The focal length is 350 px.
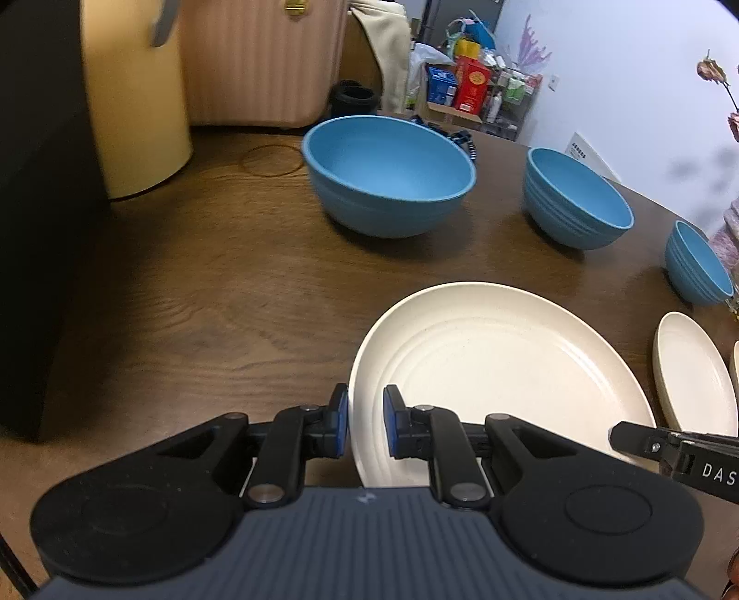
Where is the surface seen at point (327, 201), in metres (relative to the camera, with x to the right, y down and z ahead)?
(-0.032, -0.083, 0.261)

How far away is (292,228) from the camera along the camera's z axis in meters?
0.300

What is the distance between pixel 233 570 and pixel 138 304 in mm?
254

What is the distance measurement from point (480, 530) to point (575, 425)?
168mm

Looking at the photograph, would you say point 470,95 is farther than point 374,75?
Yes

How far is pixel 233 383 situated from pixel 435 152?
27.5 centimetres

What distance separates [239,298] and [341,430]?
6.90 inches

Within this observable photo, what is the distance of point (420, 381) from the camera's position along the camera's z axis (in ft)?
0.592

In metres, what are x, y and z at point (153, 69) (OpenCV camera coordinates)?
(-0.203, -0.225, 0.219)

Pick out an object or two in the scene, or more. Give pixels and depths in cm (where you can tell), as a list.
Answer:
- brown table [208, 296]: 24.5 cm
- dark block [42, 231]

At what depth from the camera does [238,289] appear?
0.253 m

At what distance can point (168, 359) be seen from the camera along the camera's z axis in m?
0.209

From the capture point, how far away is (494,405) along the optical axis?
17.9cm

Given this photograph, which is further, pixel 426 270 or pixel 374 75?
pixel 374 75

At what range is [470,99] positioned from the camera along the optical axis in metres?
1.531

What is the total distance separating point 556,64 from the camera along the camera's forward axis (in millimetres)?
1302

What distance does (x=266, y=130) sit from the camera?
0.407 meters

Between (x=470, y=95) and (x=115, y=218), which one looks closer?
(x=115, y=218)
